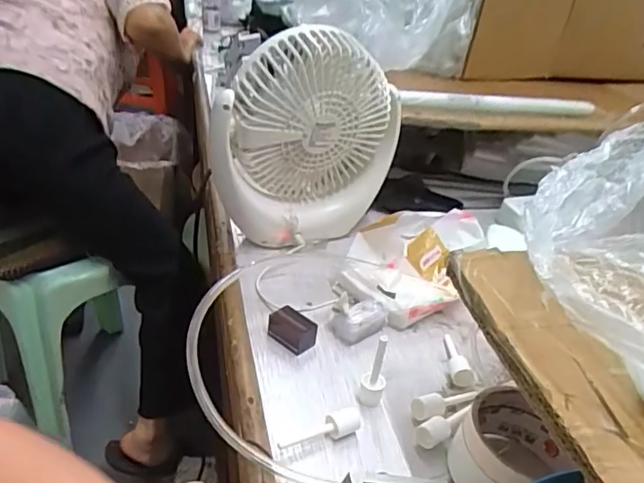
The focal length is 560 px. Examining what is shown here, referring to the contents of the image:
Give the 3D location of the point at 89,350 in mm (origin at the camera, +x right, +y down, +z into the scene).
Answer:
(-643, 305, 1501)

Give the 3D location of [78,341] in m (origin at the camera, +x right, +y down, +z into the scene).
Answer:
(-0.674, 0.280, 1.503)

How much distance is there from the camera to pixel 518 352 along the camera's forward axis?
291mm

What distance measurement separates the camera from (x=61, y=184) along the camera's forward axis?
3.457 feet

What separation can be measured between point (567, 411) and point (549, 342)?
53mm

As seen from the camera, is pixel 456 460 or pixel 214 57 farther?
pixel 214 57

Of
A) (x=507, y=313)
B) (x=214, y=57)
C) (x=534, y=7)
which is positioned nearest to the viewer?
(x=507, y=313)

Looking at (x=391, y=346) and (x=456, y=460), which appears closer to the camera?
(x=456, y=460)

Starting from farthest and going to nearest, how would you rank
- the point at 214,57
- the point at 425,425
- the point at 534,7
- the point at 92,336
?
the point at 92,336 > the point at 214,57 > the point at 534,7 > the point at 425,425

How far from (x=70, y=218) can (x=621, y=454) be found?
41.91 inches

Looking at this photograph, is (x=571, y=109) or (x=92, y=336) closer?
(x=571, y=109)

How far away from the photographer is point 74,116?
950 mm

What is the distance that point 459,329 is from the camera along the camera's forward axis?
52.9cm

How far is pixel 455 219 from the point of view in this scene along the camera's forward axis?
0.57 metres

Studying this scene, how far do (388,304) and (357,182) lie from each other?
178mm

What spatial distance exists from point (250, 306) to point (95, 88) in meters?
0.69

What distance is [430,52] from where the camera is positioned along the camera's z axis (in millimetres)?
816

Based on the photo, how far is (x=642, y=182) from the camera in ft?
1.37

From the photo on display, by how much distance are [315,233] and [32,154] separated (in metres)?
0.67

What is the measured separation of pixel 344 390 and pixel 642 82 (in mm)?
812

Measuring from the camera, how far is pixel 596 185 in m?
0.45

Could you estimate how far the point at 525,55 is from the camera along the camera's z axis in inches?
33.72

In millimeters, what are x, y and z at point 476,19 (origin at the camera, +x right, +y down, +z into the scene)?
(204, -286, 780)
